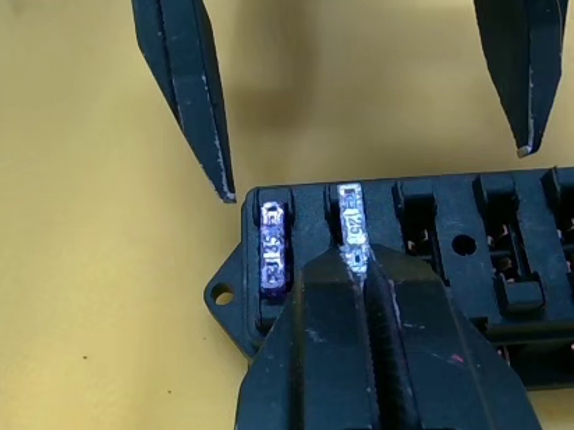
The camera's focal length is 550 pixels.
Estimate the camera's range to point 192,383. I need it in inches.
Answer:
5 inches
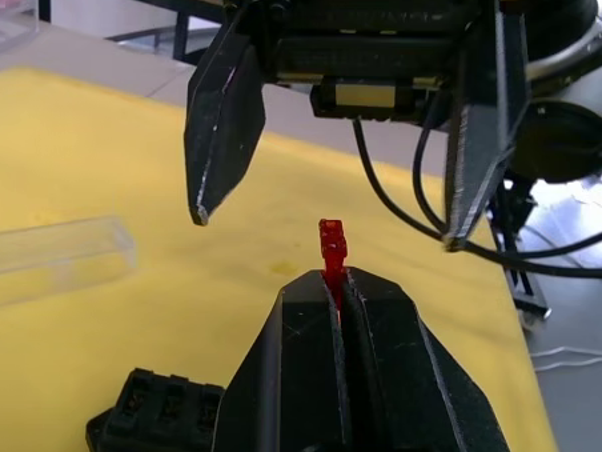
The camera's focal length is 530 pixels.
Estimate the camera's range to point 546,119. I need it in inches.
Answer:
11 inches
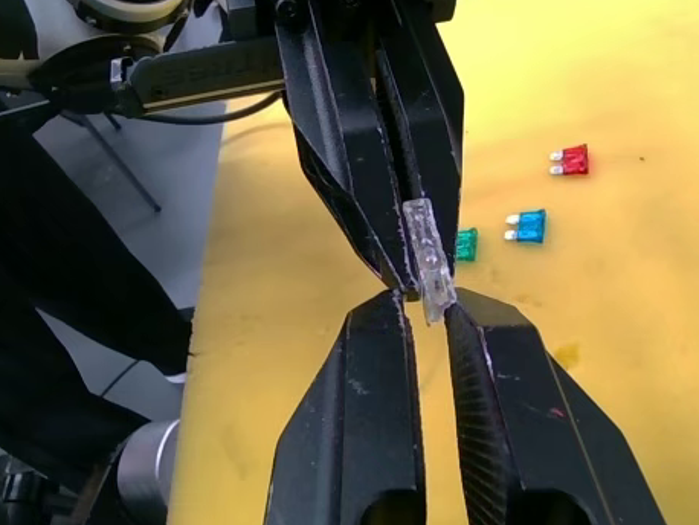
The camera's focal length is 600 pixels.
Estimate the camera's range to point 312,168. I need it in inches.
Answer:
5 inches
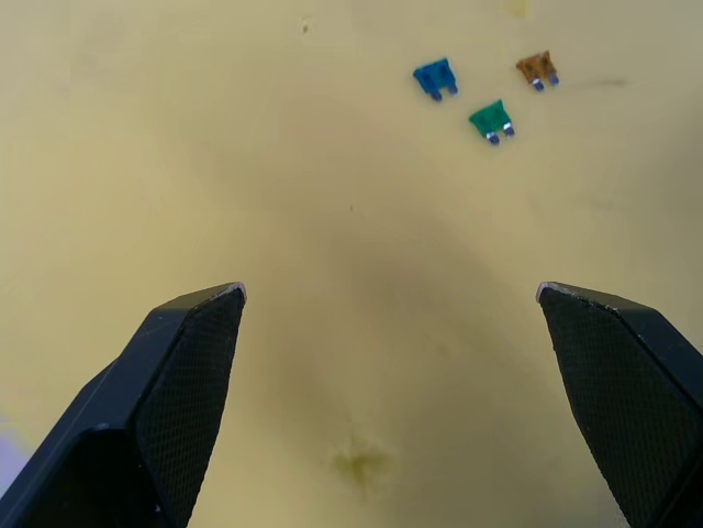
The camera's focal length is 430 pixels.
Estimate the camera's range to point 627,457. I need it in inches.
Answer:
3 inches
